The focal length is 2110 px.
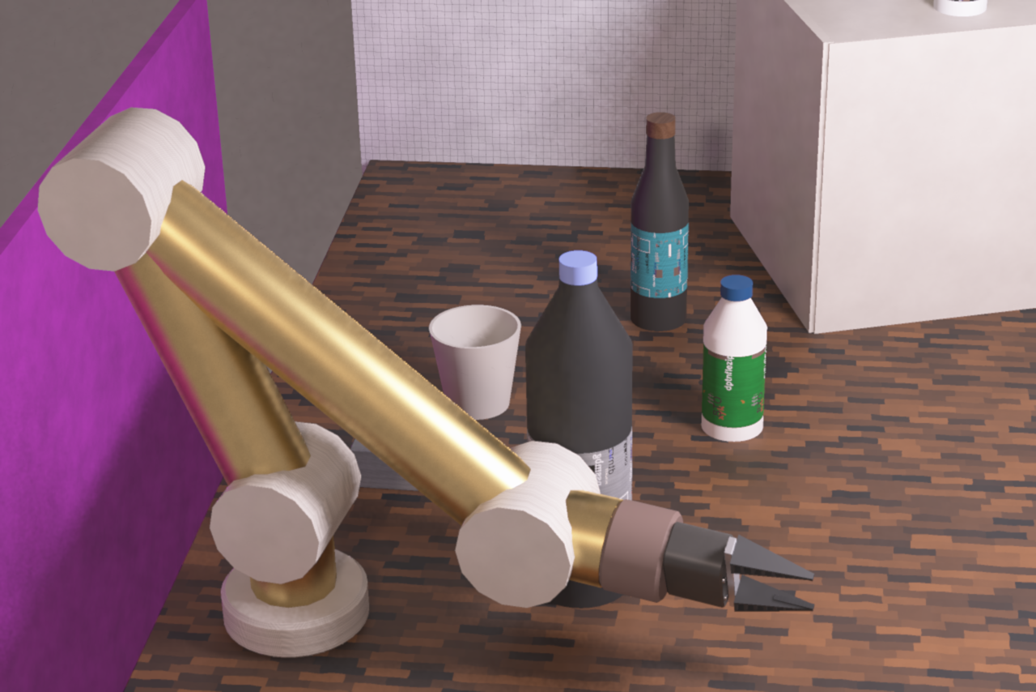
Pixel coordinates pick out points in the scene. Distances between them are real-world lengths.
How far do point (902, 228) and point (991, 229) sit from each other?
101 millimetres

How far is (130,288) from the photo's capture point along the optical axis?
1.643 metres

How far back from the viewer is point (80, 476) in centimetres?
219.3

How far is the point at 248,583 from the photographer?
178.4 cm

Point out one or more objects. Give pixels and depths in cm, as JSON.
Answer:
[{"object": "bottle", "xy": [733, 365], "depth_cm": 199.4}]

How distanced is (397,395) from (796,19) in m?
0.726

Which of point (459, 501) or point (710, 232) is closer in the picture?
point (459, 501)

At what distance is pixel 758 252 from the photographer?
2375 mm

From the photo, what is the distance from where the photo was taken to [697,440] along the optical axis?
203.8 centimetres

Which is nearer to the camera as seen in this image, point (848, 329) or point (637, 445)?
point (637, 445)

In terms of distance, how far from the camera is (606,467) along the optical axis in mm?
1740

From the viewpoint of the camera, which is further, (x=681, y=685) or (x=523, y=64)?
(x=523, y=64)

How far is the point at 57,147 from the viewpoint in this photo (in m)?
4.297

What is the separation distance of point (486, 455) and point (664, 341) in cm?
58.2

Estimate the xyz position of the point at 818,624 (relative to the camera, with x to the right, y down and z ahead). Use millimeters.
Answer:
(253, 234, 1774)

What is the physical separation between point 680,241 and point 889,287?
22.8cm

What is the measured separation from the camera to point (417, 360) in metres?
2.190

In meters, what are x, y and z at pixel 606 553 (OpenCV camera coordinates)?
(0.069, 0.163, 1.651)
